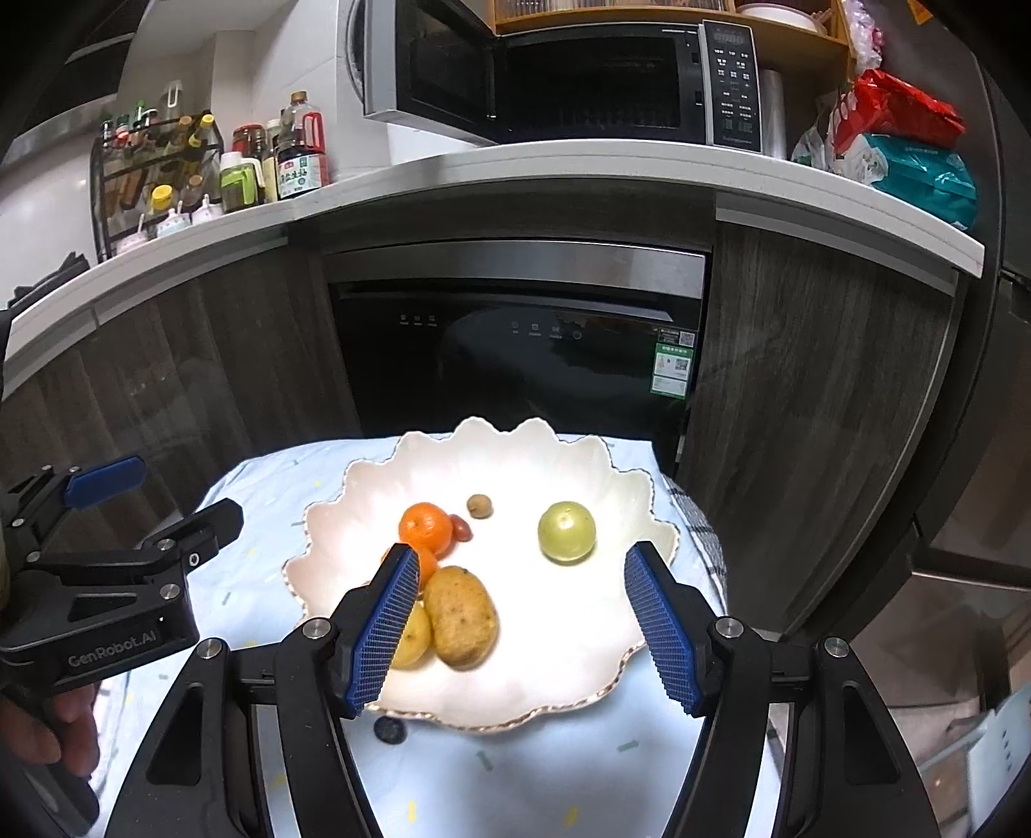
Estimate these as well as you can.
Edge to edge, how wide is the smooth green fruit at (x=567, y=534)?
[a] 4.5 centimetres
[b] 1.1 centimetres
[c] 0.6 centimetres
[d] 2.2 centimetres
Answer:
a
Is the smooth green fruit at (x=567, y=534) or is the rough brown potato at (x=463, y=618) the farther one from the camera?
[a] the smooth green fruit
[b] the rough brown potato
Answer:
a
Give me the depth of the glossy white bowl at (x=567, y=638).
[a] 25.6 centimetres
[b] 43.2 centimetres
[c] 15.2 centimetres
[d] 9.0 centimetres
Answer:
a
